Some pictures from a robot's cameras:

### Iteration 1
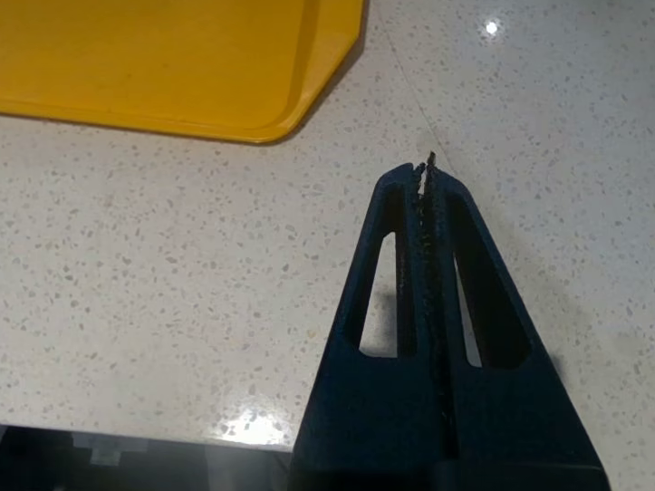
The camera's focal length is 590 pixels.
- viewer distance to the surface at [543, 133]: 34.6 cm
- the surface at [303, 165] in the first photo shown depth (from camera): 34.2 cm

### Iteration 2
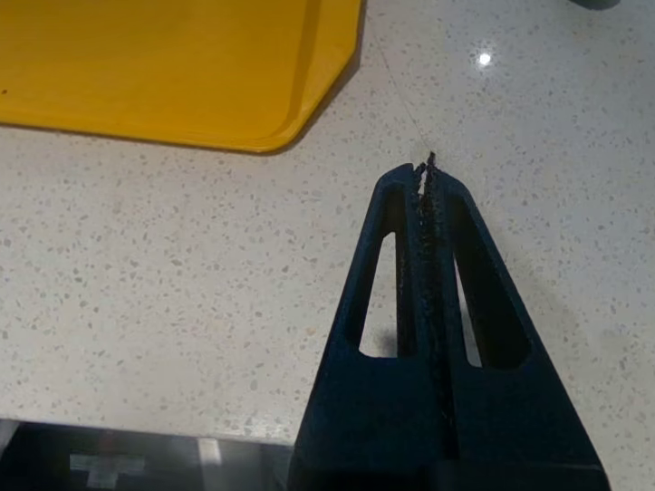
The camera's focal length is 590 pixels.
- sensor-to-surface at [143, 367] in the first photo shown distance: 32.0 cm

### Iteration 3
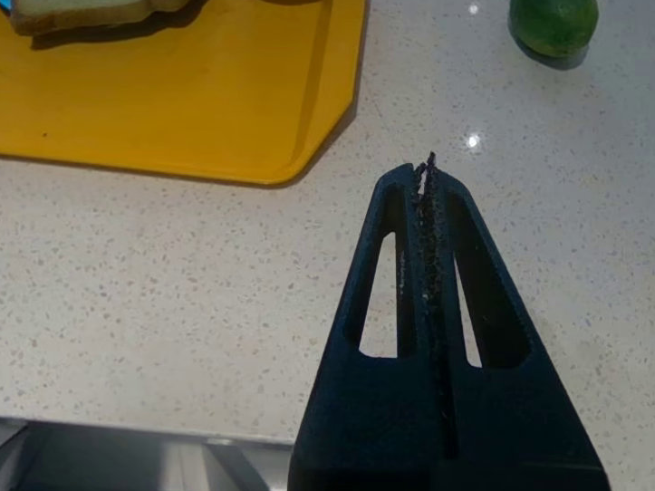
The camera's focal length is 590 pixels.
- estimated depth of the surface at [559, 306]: 37.9 cm

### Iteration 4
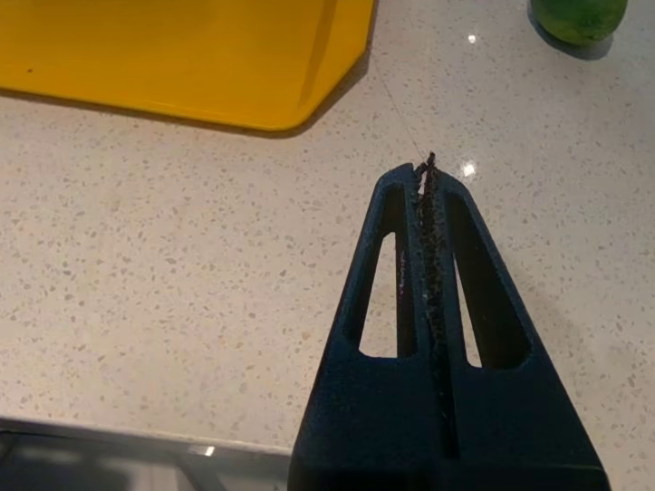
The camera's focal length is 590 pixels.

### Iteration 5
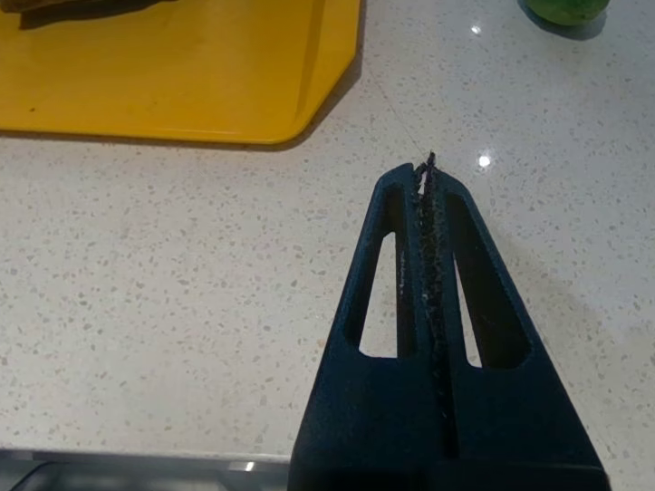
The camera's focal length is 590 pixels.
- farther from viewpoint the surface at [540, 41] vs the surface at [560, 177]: the surface at [540, 41]
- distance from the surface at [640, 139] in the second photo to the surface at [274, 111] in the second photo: 24.0 cm
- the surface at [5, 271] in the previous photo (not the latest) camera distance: 33.0 cm
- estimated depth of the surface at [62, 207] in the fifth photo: 36.8 cm
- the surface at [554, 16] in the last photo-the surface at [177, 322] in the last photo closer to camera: the surface at [177, 322] in the last photo
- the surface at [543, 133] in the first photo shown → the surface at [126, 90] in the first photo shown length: 25.3 cm
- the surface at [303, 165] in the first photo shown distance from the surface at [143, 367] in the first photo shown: 14.0 cm
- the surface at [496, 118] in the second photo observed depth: 37.2 cm
